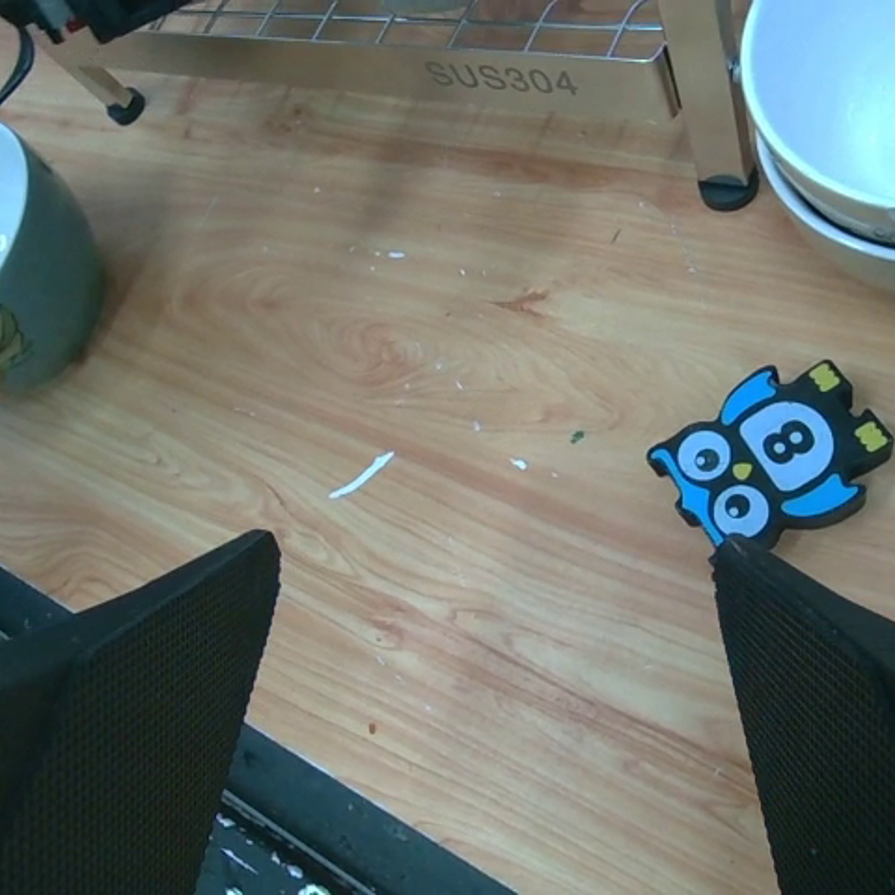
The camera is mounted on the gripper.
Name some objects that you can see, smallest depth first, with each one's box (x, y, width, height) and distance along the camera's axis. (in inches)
1. metal wire rack: [45, 0, 712, 209], 10.1 in
2. blue owl toy: [649, 362, 244, 186], 10.3 in

